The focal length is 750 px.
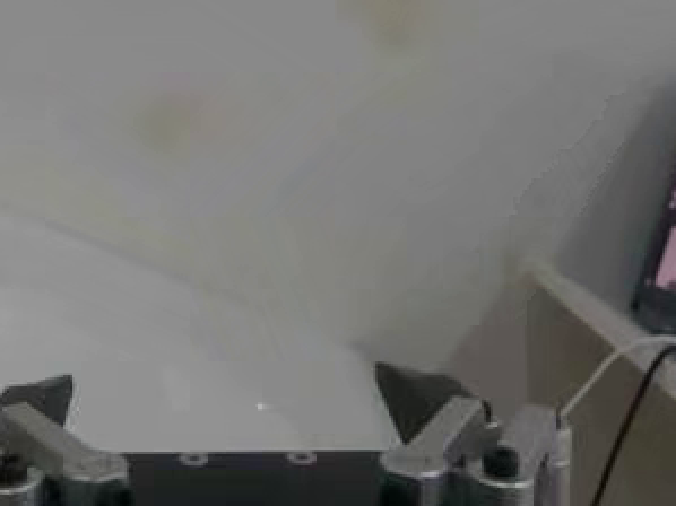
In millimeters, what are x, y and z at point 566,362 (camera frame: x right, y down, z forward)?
(217, 106, 790)

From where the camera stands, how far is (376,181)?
76.3 centimetres

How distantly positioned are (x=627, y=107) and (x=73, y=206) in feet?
1.831

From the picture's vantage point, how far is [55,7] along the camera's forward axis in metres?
0.644

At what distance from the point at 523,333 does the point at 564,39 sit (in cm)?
30.5

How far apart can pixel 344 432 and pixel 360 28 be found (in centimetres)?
37.1

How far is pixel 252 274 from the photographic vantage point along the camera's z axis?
0.761 meters

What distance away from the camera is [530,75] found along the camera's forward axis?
2.511 feet

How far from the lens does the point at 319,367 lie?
0.708m

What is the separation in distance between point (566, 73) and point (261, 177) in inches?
12.40

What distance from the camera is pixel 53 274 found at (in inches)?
23.41

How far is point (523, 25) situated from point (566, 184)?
167 millimetres

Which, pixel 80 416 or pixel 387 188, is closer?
pixel 80 416

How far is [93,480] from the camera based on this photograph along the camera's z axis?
143 millimetres

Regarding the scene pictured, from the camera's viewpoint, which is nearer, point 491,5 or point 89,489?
point 89,489

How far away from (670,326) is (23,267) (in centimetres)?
56.2

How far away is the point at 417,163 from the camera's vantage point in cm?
76.7

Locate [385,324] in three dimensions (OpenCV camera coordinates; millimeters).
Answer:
(45, 74, 811)

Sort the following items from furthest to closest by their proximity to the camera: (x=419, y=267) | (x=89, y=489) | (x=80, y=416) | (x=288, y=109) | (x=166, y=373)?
(x=419, y=267), (x=288, y=109), (x=166, y=373), (x=80, y=416), (x=89, y=489)

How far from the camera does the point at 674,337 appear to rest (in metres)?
0.703

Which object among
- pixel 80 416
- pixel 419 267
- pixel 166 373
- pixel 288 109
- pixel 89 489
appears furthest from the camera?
pixel 419 267

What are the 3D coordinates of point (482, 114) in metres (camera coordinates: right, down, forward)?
(0.138, -0.138, 0.767)
